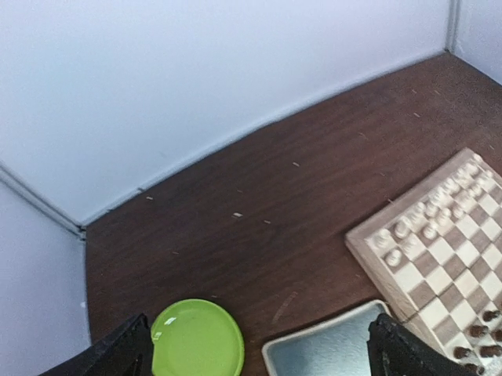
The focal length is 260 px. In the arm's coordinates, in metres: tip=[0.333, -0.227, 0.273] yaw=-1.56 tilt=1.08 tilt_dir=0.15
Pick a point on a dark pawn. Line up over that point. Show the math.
Dark pawn: at (460, 352)
Spot straight below the gripper: (312, 353)
Gap right in the picture ≈ 0.183 m
Gap up in the picture ≈ -0.035 m
Picture right, in the arm's axes = (cos(yaw), sin(yaw)) = (cos(-1.56), sin(-1.56)) = (0.011, -1.000)
Picture up, in the arm's axes = (-sin(yaw), cos(yaw)) = (1.000, 0.011)
Move = gap right × picture right + gap up × picture up = 0.183 × (0.011, -1.000) + (-0.035) × (1.000, 0.011) = (-0.033, -0.183) m
Goal = tip + move = (0.333, -0.227) + (-0.033, -0.183) = (0.300, -0.410) m
Distance to move = √((-0.033)² + (-0.183)²) = 0.186 m
Lined up already (within 0.02 m)? 0.186 ≥ 0.02, so no
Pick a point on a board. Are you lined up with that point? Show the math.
Board: at (445, 281)
Spot straight below the gripper: (312, 353)
Gap right in the picture ≈ 0.184 m
Gap up in the picture ≈ 0.061 m
Picture right, in the arm's axes = (cos(yaw), sin(yaw)) = (cos(-1.56), sin(-1.56)) = (0.011, -1.000)
Picture up, in the arm's axes = (-sin(yaw), cos(yaw)) = (1.000, 0.011)
Move = gap right × picture right + gap up × picture up = 0.184 × (0.011, -1.000) + 0.061 × (1.000, 0.011) = (0.063, -0.183) m
Goal = tip + move = (0.333, -0.227) + (0.063, -0.183) = (0.396, -0.410) m
Distance to move = √(0.063² + (-0.183)²) = 0.194 m
Lined up (within 0.02 m)? 0.194 ≥ 0.02, so no
